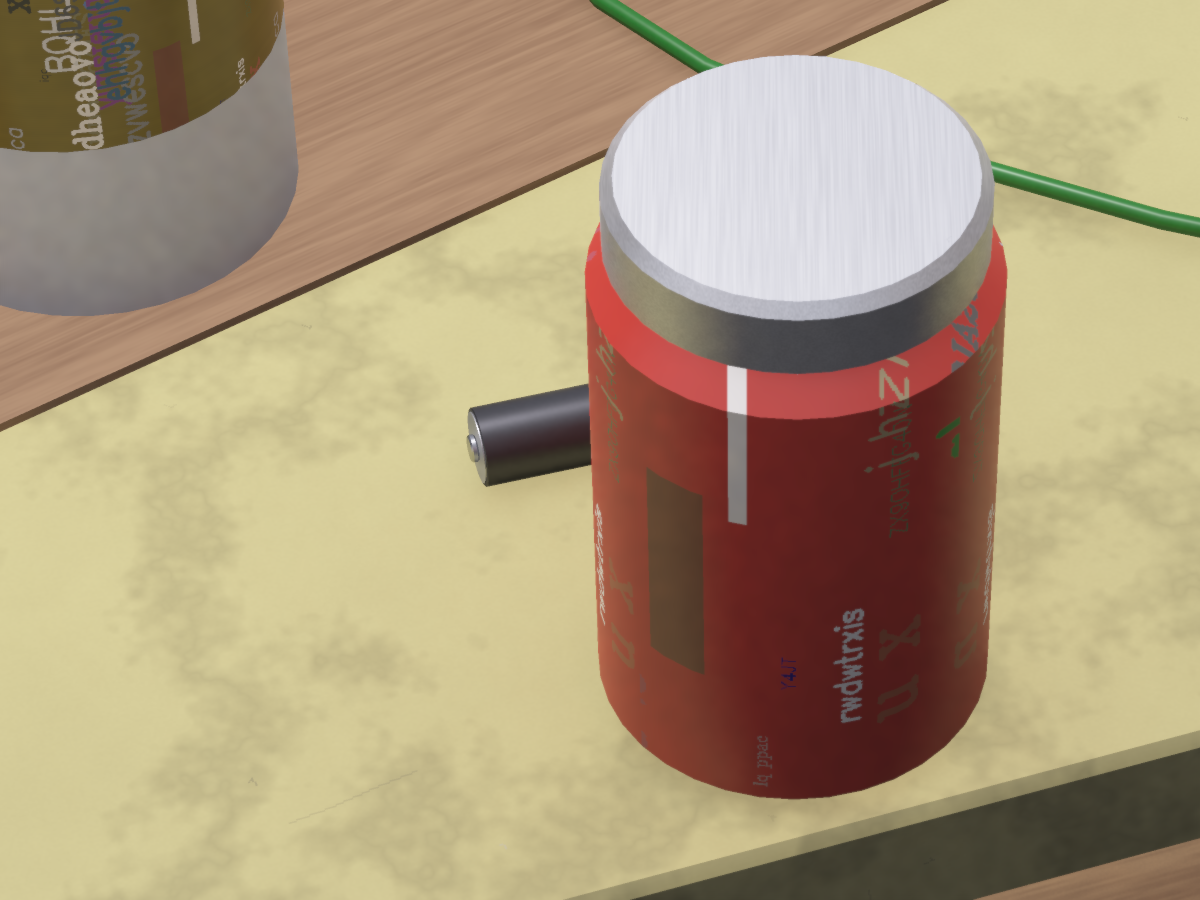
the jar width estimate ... 6.4 centimeters.
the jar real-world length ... 12.3 centimeters.
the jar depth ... 70.7 centimeters.
